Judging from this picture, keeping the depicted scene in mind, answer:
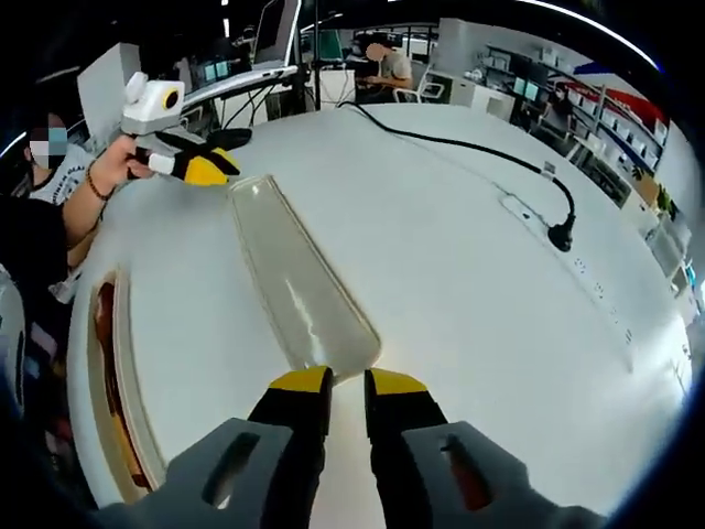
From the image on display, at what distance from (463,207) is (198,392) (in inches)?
11.56

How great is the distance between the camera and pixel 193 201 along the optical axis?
0.811 feet

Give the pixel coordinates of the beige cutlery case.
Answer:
(122, 364)

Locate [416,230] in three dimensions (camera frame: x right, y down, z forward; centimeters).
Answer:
(6.2, -3.0, 20.4)

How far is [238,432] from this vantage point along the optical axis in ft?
0.170

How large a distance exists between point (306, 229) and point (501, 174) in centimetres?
31.6

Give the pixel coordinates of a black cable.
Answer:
[463,143]

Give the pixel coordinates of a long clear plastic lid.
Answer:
[297,281]

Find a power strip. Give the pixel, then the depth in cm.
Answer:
[529, 209], 23.8 cm

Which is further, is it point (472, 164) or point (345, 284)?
point (472, 164)

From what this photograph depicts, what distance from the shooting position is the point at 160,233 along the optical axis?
212 millimetres

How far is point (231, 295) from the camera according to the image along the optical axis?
0.531 feet

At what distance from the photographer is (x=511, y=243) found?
0.198 m

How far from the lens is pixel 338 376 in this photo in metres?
0.127

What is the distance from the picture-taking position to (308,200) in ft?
0.769

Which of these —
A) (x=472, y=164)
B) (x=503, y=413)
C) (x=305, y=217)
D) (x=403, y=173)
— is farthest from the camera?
(x=472, y=164)

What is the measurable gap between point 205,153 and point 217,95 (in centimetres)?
21.7

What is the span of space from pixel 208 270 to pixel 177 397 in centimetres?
11.0

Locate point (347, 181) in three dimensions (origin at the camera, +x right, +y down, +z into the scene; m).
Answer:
(-0.001, -0.096, 0.257)

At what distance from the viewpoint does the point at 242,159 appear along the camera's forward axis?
311 millimetres

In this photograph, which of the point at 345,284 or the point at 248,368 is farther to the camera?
the point at 345,284
